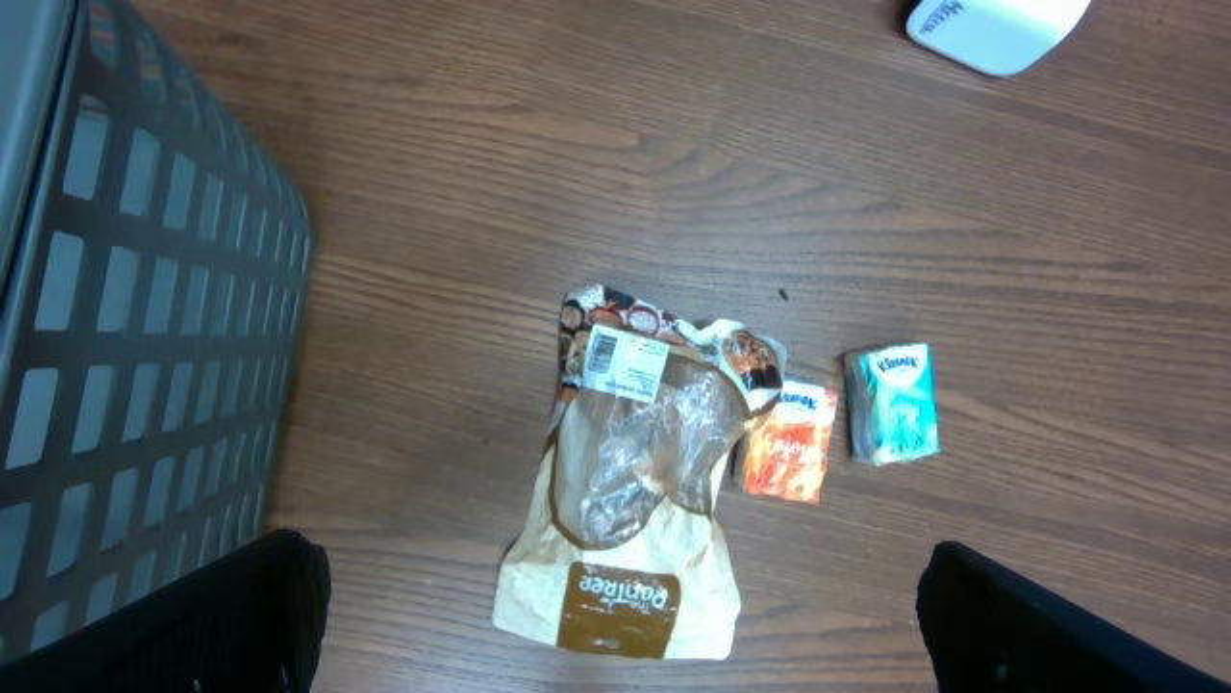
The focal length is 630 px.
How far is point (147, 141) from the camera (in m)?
0.191
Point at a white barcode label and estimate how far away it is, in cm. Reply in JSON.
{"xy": [620, 360], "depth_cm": 37.8}
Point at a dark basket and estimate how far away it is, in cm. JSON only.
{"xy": [116, 366], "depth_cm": 19.6}
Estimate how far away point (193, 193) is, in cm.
22.4
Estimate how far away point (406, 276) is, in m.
0.395
